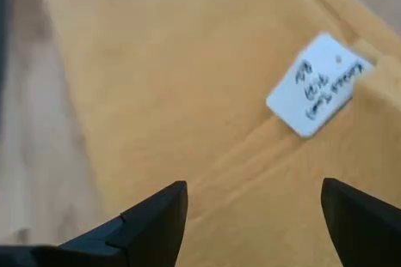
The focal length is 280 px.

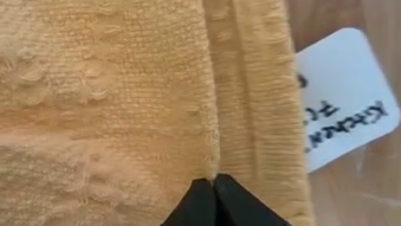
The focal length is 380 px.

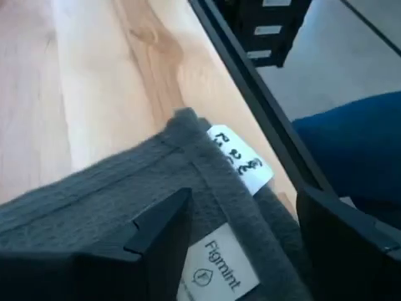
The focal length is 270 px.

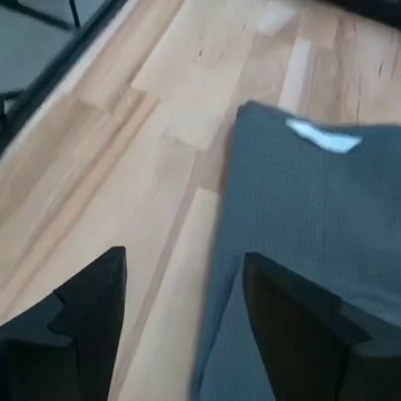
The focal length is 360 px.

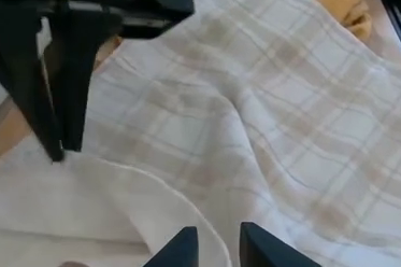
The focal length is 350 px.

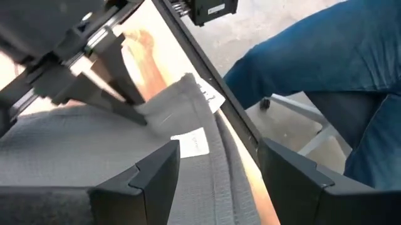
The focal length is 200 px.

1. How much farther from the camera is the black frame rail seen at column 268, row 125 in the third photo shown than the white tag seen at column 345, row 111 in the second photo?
2.6 cm
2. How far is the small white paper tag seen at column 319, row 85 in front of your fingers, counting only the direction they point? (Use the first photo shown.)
~5.7 cm
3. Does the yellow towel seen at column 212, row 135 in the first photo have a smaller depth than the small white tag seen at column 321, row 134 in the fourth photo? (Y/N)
Y
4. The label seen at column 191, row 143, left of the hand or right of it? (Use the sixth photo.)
left
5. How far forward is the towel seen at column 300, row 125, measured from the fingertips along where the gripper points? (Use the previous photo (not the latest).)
~23.9 cm
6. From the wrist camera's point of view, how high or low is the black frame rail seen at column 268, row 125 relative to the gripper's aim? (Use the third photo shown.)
up: 2.1 cm
